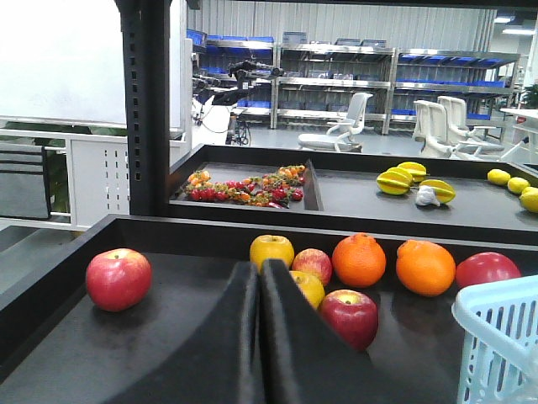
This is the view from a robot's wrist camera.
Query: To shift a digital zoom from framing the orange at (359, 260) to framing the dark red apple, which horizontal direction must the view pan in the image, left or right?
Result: Right
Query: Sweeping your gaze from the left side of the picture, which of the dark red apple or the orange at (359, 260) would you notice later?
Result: The dark red apple
